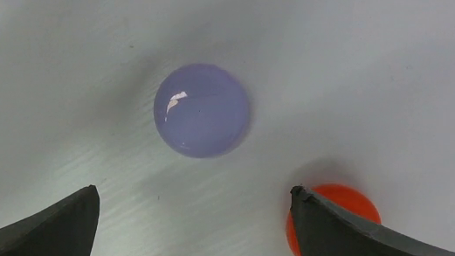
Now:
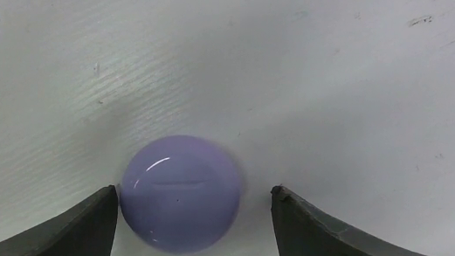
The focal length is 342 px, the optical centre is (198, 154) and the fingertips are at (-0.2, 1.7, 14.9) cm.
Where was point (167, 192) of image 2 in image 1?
[190, 105]
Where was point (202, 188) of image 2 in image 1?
[217, 106]
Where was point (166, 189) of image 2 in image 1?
[189, 103]
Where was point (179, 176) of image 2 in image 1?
[199, 93]
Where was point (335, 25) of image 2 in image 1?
out of view
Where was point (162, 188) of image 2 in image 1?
[184, 106]
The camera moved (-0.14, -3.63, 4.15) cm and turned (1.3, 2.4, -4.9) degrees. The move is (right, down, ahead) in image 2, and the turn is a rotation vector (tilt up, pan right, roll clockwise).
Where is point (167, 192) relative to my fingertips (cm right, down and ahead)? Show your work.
Same point in image 1: (190, 105)
Lens distortion: small
Without the rotation = (190, 105) rotated by (-1.3, -2.4, 4.9) degrees = (180, 112)
Shift in y = 112 - 192 = -80 px
Pixels from centre = 112 - 154 = -42 px
Depth = (focal length · move down - pixels from centre · move ahead) / shift = (342 · (-3.63) - (-42) · 4.15) / (-80) = (-1241.46 - (-174.3)) / (-80) = -1067.16 / (-80) = 13.3 cm
Right of the camera = (x - centre x) · depth / focal length = (167 - 198) · 13.3 / 342 = -1.2 cm
Down from the camera = (y - centre y) · depth / focal length = (192 - 154) · 13.3 / 342 = 1.5 cm
Offset = (right, down, depth) - fingertips = (-1.2, 1.5, 13.3) - (-0.2, 1.7, 14.9) = (-1.0, -0.2, -1.6) cm
Between the fingers? maybe
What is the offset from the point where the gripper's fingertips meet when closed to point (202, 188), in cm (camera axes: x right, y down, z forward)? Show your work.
Same point in image 1: (217, 106)
Lens distortion: small
Without the rotation = (217, 106) rotated by (-1.3, -2.4, 4.9) degrees = (206, 115)
Shift in y = 115 - 188 = -73 px
Pixels from centre = 115 - 154 = -39 px
Depth = (focal length · move down - pixels from centre · move ahead) / shift = (342 · (-3.63) - (-39) · 4.15) / (-73) = (-1241.46 - (-161.85)) / (-73) = -1079.61 / (-73) = 14.8 cm
Right of the camera = (x - centre x) · depth / focal length = (202 - 198) · 14.8 / 342 = 0.2 cm
Down from the camera = (y - centre y) · depth / focal length = (188 - 154) · 14.8 / 342 = 1.5 cm
Offset = (right, down, depth) - fingertips = (0.2, 1.5, 14.8) - (-0.2, 1.7, 14.9) = (0.4, -0.2, -0.1) cm
Between the fingers? yes
